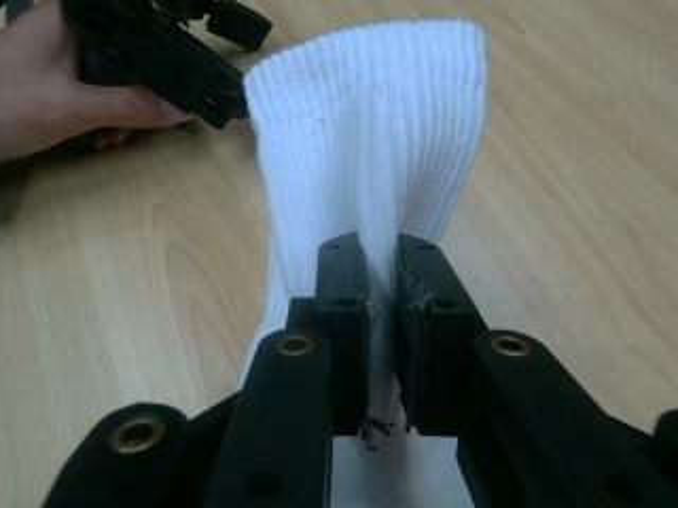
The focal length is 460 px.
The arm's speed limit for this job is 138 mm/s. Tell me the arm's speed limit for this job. The arm's speed limit for this job is 138 mm/s.
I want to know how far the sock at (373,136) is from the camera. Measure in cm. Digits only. 11.0
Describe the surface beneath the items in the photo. It is a light brown surface with a wood-grain pattern.
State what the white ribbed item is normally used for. It is normally worn on the foot to keep it warm and comfortable.
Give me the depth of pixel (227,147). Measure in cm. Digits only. 28.6
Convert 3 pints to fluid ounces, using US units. Three US pints equal 48 US fluid ounces.
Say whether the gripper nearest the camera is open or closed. Mostly closed, pinching white fabric
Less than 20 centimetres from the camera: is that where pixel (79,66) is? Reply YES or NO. NO
